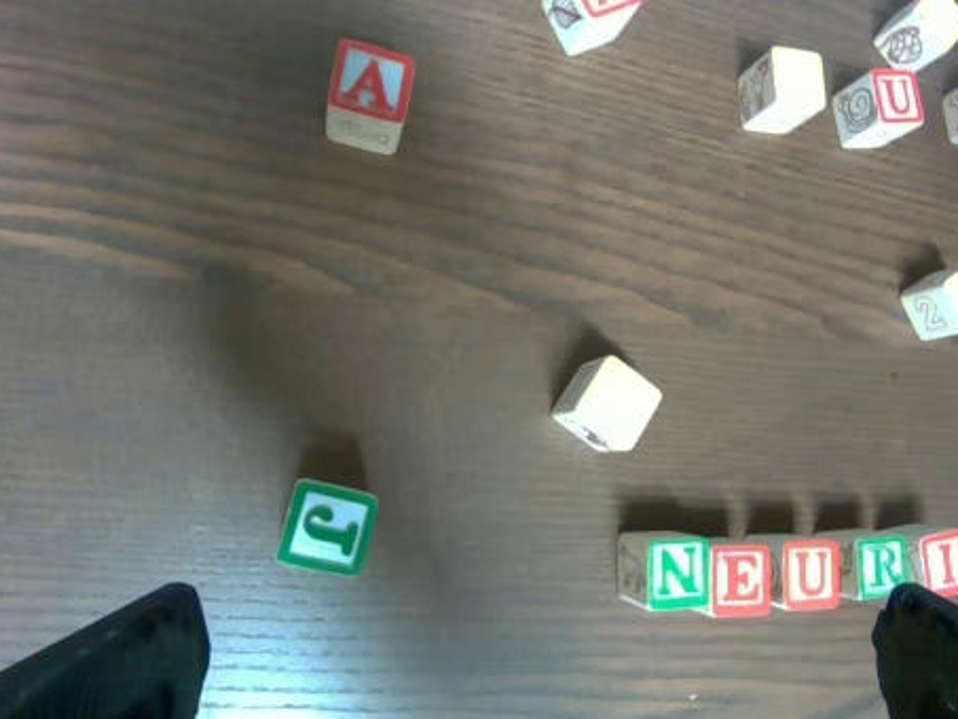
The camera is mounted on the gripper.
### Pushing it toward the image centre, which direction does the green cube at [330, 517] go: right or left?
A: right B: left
A

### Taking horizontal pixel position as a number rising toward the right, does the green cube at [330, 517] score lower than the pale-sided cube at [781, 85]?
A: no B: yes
B

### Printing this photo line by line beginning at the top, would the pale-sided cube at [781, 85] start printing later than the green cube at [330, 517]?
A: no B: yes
A

